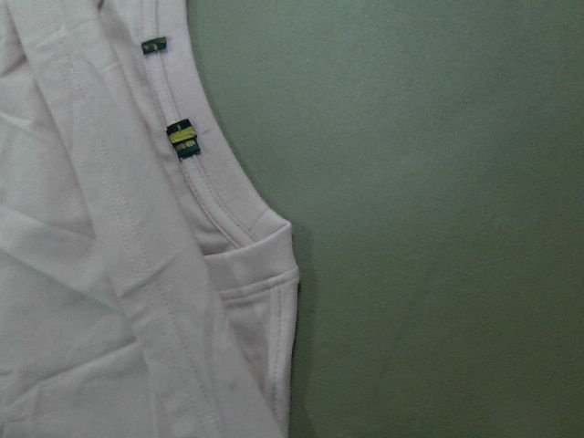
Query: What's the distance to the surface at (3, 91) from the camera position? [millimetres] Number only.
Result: 211
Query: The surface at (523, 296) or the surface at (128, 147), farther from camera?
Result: surface at (128, 147)
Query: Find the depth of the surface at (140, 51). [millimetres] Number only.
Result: 204
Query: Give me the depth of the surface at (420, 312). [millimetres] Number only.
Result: 172
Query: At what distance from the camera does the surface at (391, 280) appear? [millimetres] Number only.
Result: 175
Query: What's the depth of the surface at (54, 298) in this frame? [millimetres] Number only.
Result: 192
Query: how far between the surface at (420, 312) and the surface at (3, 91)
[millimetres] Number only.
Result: 226
